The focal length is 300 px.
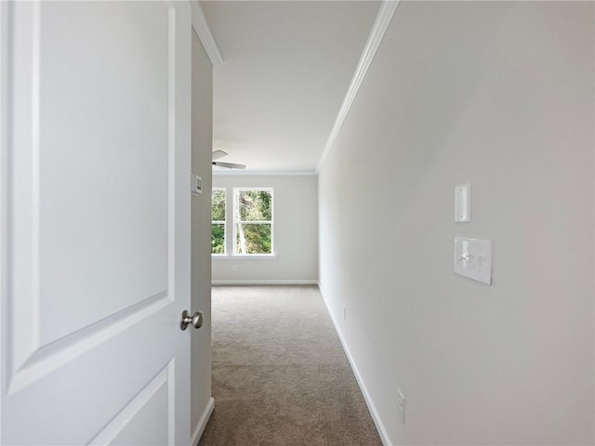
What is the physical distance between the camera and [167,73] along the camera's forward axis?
34.7 inches

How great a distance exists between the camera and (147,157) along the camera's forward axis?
772mm

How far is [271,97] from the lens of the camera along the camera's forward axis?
2.57 meters

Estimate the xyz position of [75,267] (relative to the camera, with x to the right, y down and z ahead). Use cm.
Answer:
(-39, 8, 54)

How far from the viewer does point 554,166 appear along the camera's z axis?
57 centimetres

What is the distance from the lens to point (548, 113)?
58 cm

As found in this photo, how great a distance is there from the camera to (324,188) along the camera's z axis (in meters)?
4.92

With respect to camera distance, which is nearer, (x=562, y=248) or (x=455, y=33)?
(x=562, y=248)

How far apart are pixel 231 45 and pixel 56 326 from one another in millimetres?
1810

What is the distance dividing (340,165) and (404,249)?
209 centimetres

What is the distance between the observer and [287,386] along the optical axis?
2.26 meters

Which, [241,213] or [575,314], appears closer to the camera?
[575,314]

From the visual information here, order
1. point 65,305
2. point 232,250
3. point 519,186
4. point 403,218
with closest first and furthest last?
point 65,305, point 519,186, point 403,218, point 232,250

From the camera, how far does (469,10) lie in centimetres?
84

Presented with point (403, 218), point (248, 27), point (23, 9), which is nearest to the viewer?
point (23, 9)

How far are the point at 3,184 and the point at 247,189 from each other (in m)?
5.91

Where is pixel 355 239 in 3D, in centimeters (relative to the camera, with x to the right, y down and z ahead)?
(48, 13, 250)

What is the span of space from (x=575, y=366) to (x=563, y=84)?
511mm

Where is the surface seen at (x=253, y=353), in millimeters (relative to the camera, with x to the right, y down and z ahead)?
(-415, 1228, 2854)

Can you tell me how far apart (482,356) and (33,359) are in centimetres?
95

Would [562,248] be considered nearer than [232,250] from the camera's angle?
Yes

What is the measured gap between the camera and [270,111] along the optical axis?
2930 mm

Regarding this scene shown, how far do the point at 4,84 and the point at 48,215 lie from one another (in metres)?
0.19
